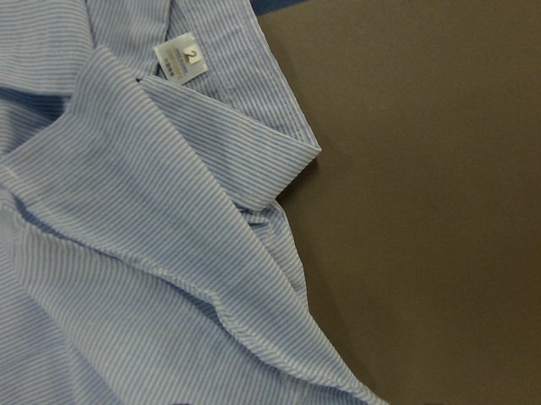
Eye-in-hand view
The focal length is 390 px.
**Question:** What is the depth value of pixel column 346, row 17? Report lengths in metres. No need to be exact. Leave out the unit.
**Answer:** 0.22

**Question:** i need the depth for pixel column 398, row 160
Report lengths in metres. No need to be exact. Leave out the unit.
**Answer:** 0.21

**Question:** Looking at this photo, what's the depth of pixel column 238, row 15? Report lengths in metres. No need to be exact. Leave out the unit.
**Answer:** 0.22

